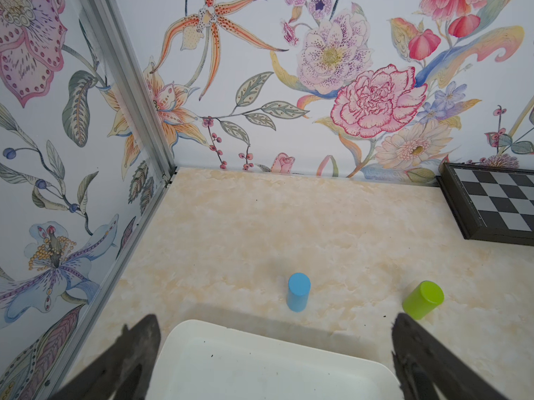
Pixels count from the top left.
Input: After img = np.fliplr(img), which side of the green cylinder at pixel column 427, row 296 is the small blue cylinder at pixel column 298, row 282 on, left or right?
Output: right
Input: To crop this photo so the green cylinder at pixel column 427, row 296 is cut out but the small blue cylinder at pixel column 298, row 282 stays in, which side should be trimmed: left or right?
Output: right
